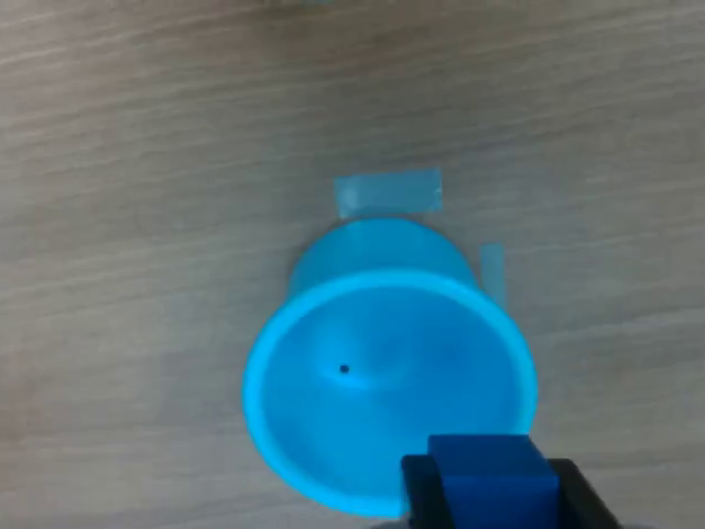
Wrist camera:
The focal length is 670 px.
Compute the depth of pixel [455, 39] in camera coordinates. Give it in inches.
about 10.0 in

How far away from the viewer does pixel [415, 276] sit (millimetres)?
about 214 mm

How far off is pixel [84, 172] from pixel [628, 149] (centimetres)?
about 21.9 cm

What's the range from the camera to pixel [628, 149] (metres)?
about 0.270 m

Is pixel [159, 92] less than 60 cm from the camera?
yep

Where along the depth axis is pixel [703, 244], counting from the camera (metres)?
about 0.286 m

